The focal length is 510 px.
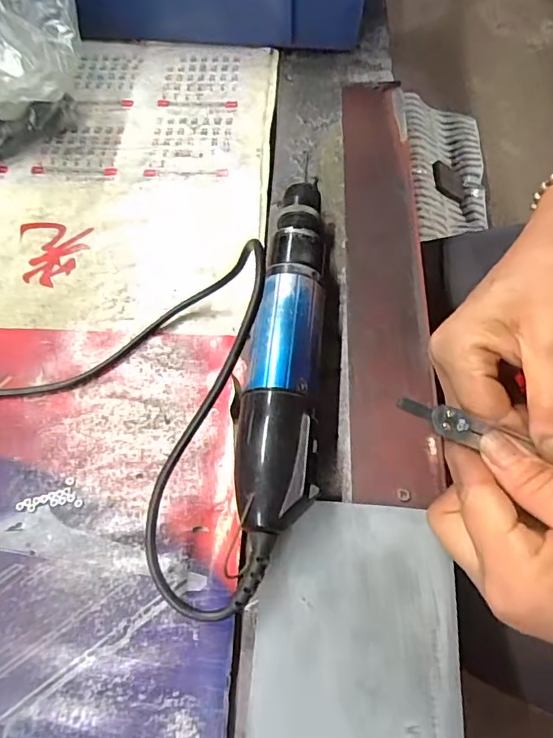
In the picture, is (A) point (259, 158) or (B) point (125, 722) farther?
(A) point (259, 158)

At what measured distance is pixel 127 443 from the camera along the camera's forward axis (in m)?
0.288

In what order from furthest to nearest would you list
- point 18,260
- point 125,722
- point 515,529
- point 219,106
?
point 219,106, point 18,260, point 125,722, point 515,529

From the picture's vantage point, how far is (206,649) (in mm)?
243

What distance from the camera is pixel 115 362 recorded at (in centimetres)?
30.9

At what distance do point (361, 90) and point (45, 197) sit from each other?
0.251 metres

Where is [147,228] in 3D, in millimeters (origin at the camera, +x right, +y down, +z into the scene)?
(-88, -96, 348)

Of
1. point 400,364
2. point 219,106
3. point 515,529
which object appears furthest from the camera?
point 219,106

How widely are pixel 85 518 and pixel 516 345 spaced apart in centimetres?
23.3

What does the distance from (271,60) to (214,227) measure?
0.173 meters

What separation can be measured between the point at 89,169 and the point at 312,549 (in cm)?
30.2

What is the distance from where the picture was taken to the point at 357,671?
0.232 metres

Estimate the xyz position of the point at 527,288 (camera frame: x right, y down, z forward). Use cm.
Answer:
(11.5, -3.7, 23.2)

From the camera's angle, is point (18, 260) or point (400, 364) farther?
point (18, 260)

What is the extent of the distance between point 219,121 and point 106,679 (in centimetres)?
36.5

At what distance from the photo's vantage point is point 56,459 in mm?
286

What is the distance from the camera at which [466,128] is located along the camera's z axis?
45.48 inches

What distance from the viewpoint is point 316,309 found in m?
0.285

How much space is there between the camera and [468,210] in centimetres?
105.6

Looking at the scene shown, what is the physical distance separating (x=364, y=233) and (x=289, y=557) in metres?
0.210

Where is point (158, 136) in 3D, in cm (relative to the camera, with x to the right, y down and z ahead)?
(-8.9, -17.5, 38.2)

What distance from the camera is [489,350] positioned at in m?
0.238

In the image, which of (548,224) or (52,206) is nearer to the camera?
(548,224)
